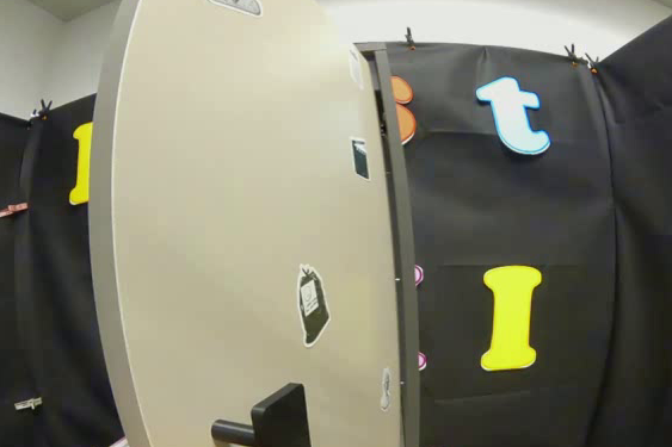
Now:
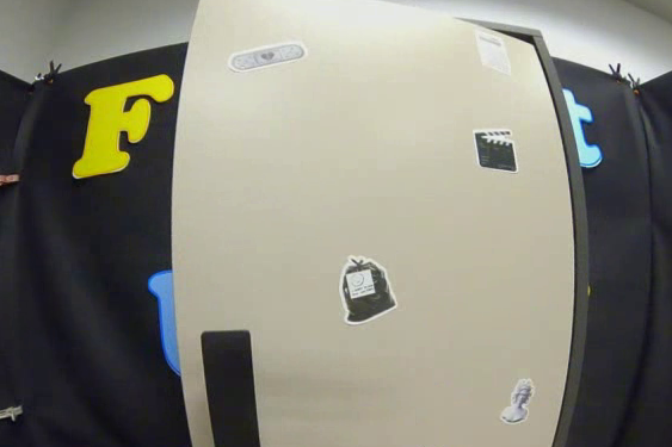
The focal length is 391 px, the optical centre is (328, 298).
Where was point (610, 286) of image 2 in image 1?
[565, 274]
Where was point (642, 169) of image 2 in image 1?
[602, 150]
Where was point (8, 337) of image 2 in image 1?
[29, 340]
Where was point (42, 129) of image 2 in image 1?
[42, 161]
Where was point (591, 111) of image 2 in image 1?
[539, 97]
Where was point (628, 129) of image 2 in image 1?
[584, 110]
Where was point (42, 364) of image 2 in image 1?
[57, 360]
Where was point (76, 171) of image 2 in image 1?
[72, 198]
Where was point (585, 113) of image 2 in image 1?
[531, 100]
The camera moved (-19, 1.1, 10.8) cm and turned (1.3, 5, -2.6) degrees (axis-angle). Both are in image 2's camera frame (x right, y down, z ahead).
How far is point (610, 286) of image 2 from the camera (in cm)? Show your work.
Same point in image 1: (565, 274)
Lens distortion: too large to triangulate
Depth by eye ≈ 81.1 cm
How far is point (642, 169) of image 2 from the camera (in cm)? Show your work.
Same point in image 1: (602, 150)
Lens distortion: too large to triangulate
Depth by eye ≈ 76.6 cm
